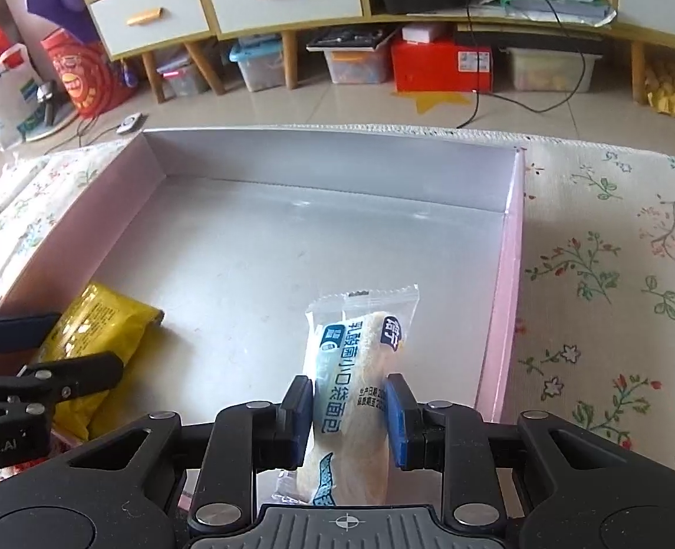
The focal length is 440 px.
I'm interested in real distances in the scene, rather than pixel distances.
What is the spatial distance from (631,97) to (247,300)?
41.28 inches

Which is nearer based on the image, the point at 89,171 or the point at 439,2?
the point at 89,171

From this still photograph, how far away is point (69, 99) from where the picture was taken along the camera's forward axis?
137.2 centimetres

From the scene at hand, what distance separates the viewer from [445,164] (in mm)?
221

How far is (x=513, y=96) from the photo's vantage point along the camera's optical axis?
886 millimetres

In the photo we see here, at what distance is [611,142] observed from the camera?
0.74 meters

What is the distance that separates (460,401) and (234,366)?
10.4 centimetres

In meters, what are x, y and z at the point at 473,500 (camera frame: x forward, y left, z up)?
(0.059, -0.021, -0.035)

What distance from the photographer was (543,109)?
83.8cm

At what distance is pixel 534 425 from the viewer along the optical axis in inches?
3.18

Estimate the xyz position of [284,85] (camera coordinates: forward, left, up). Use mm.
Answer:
(1094, 143, 501)

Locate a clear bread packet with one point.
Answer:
[354, 349]

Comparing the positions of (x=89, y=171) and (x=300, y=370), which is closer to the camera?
(x=300, y=370)

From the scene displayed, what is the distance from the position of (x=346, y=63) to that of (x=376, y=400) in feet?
3.32

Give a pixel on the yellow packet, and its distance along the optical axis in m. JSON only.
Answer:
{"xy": [124, 315], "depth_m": 0.205}

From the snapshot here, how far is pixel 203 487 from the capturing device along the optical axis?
63 mm

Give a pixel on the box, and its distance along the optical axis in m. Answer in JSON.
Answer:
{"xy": [510, 285], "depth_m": 0.159}

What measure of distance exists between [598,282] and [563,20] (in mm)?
766

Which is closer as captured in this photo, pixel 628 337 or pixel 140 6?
pixel 628 337

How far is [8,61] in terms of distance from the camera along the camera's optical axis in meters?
1.16
